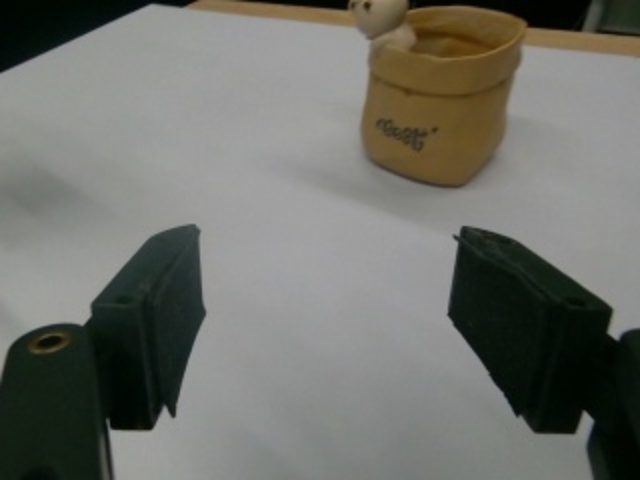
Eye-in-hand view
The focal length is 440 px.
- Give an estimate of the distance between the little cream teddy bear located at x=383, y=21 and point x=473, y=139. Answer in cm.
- 7.7 cm
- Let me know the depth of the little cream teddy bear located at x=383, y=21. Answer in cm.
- 21.9 cm
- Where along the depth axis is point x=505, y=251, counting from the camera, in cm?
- 9.0 cm
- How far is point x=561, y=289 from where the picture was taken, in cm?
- 7.6 cm
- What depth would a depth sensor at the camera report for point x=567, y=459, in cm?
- 15.2 cm
